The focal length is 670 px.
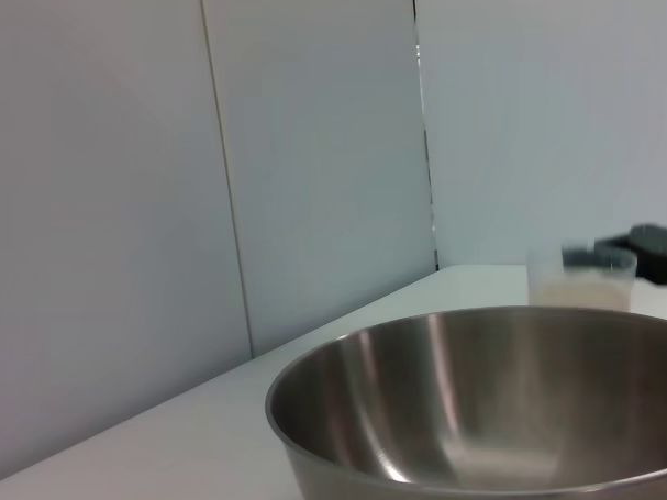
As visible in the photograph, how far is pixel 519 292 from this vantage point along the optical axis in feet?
2.534

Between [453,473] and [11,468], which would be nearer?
[453,473]

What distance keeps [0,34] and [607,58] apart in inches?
24.52

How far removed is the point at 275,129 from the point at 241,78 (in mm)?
65

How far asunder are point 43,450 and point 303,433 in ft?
0.911

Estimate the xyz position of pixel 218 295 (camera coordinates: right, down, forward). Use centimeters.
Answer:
(-11.1, 4.4, 64.4)

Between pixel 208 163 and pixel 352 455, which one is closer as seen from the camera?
pixel 352 455

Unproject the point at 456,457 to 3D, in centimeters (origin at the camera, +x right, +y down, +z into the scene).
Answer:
(7.4, 12.5, 40.3)

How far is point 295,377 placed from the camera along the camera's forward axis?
1.156ft

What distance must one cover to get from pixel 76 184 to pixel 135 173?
5.5cm

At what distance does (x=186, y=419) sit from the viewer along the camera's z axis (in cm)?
53.3

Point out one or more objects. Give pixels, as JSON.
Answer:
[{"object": "cup", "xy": [582, 282]}]

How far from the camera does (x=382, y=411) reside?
1.304ft

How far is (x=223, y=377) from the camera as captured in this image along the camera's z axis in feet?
2.034

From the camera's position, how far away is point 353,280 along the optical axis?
810mm

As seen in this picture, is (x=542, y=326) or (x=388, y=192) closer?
(x=542, y=326)

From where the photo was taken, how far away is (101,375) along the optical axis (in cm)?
55.1

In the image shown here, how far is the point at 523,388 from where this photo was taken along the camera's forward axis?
40.4cm
